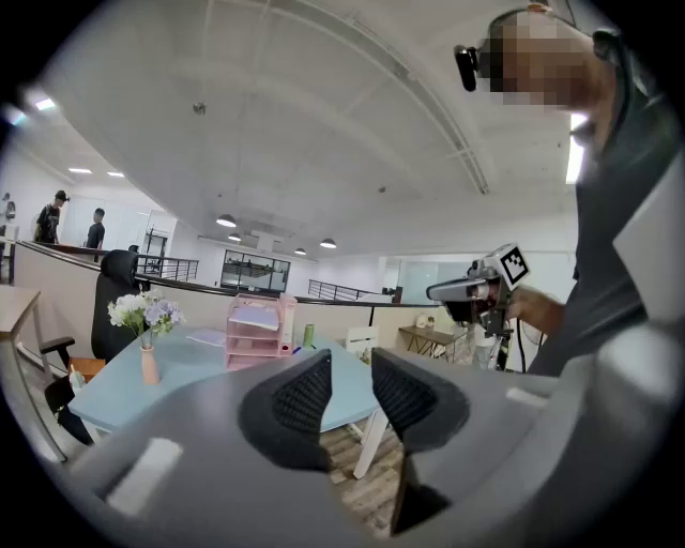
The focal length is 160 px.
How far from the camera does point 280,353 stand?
66.1cm

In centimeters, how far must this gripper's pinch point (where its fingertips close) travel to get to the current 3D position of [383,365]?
3.0

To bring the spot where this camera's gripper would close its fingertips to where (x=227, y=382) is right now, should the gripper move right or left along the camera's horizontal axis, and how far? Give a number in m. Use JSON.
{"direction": "left", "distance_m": 0.060}

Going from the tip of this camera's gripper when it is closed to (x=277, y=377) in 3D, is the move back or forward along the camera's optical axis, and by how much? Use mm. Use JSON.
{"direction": "back", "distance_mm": 47}

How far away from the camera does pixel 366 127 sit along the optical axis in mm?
2077

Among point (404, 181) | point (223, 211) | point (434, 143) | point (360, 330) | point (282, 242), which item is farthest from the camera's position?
point (282, 242)

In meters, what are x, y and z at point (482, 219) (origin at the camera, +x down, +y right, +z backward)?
(-1.113, 2.942, -2.769)

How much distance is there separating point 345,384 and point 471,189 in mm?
4422

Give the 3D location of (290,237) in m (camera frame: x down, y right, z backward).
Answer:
(-1.587, -2.541, -7.102)

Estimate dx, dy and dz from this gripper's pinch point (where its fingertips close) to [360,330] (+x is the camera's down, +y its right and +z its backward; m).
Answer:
(0.449, 0.115, -1.211)

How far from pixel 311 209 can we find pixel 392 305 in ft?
14.303

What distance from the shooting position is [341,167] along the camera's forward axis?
123.83 inches

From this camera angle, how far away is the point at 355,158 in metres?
2.857

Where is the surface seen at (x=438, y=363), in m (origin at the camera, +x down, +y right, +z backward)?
(0.043, 0.044, -0.064)

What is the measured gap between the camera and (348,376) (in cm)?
71.4

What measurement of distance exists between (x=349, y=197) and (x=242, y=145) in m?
2.899

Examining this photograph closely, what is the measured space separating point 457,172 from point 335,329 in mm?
3669

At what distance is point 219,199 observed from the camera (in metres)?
4.078

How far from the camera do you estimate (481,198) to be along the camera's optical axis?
274.0 cm

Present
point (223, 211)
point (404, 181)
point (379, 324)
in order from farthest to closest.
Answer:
point (223, 211)
point (404, 181)
point (379, 324)

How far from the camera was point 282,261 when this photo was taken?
7.152m

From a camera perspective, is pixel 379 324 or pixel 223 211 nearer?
pixel 379 324

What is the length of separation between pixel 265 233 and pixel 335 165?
4.699m

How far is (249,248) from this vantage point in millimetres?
6623

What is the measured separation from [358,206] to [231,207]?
4.307m

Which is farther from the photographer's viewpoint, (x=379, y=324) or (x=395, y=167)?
(x=395, y=167)

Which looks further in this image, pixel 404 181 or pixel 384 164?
pixel 404 181
